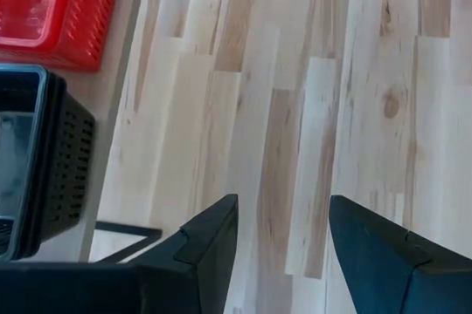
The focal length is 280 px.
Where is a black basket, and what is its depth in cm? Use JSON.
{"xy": [37, 122], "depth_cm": 16.4}
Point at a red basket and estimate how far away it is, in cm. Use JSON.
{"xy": [48, 33], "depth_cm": 18.0}
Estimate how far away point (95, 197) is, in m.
0.23
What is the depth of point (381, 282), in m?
0.07
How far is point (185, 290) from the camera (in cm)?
5.1
